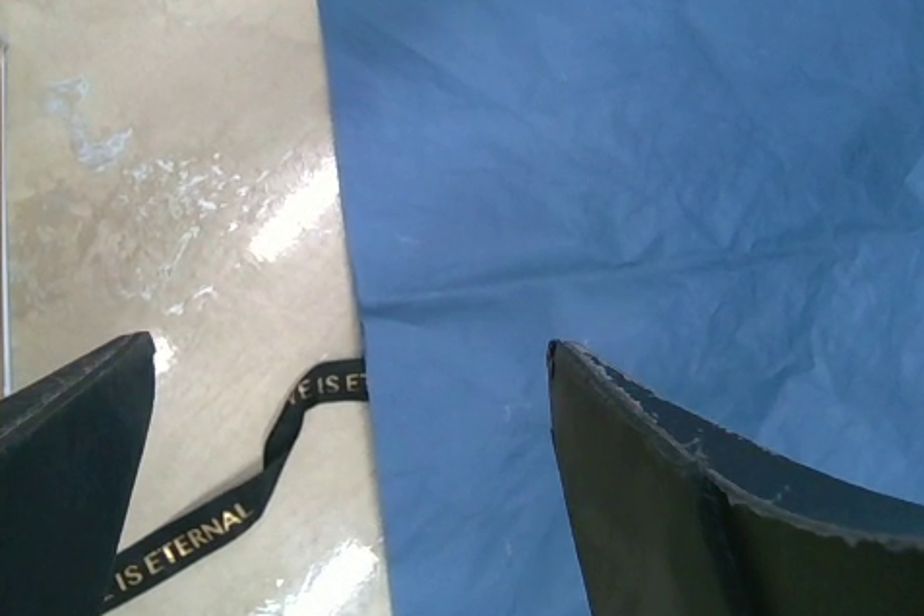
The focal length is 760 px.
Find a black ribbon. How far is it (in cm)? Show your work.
Pixel: (229, 514)
Edges: (113, 609), (363, 369)
Size in pixels = √((363 − 113)² + (609 − 369)²) = 347 px
Physical size ≈ 17.5 cm
Distance from the camera = focal length × physical size / size in pixels = 760 × 17.5 / 347 = 38.3 cm
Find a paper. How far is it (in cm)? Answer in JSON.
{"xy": [663, 97], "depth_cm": 46.7}
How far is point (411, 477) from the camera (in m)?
0.414
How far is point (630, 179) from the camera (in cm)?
45.8
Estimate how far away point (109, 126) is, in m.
0.416
